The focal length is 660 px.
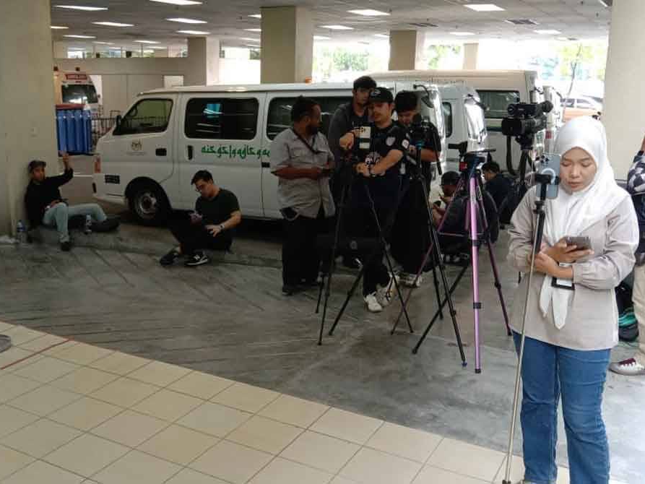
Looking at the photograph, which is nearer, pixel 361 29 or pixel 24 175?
pixel 24 175

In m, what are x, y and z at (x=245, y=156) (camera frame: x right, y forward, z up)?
(-0.89, 7.64, 0.99)

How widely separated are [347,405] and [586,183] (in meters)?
2.01

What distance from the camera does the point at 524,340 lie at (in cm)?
281

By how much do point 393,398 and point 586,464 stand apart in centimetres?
149

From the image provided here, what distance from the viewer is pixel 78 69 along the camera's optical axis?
2545 centimetres

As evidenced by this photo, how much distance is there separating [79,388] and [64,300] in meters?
1.97

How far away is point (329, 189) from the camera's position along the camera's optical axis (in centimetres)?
598

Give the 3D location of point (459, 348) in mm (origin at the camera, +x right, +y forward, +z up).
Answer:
(980, 4795, -765)

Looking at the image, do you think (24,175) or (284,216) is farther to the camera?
(24,175)

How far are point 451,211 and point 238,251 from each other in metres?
2.43

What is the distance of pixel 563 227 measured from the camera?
2770mm

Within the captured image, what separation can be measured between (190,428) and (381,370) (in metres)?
1.40

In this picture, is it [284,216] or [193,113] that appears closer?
[284,216]

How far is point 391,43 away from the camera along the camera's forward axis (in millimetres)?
19970

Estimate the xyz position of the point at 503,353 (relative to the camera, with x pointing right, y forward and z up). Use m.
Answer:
(1.30, 4.83, -0.81)

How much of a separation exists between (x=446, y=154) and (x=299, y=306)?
10.8 ft

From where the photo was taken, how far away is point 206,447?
11.6 ft

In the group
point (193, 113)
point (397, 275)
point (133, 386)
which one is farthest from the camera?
point (193, 113)

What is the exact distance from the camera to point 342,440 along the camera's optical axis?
3609 mm

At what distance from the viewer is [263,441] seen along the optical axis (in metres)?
3.60

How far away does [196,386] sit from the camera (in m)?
4.25

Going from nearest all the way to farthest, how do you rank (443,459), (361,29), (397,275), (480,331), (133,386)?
(443,459), (133,386), (480,331), (397,275), (361,29)
